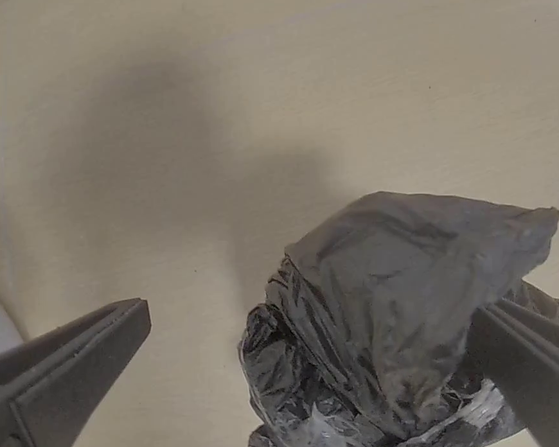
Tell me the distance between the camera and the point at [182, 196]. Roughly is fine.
9in.
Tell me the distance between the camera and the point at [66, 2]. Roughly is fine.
9in.
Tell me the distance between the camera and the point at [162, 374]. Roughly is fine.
9in.
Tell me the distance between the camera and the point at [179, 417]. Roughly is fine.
9in.
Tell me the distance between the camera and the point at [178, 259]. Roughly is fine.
9in.
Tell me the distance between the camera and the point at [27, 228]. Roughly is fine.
9in.
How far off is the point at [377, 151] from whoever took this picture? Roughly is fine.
8in.
